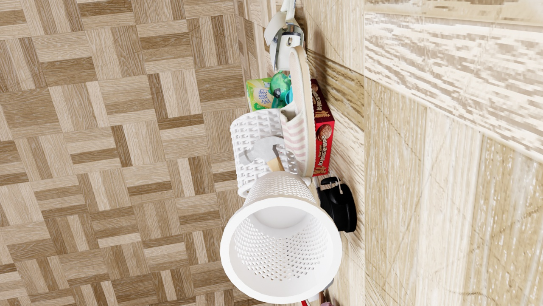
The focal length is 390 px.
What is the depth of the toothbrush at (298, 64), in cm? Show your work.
Edge pixels: (297, 45), (297, 83)
Physical size across the view ≈ 8.9 cm
Size in pixels = 83 - 45 = 38 px
Depth = focal length · physical size / size in pixels = 390 · 8.9 / 38 = 91.3 cm
